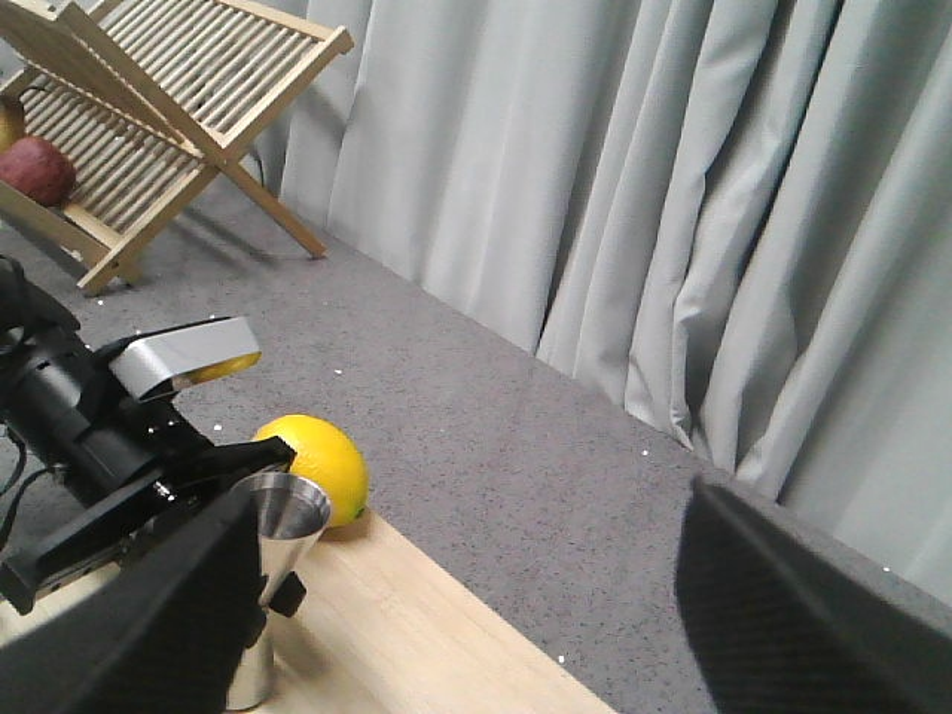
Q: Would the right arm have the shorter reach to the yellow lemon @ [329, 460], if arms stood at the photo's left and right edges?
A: no
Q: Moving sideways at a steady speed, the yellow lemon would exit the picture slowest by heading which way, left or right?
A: right
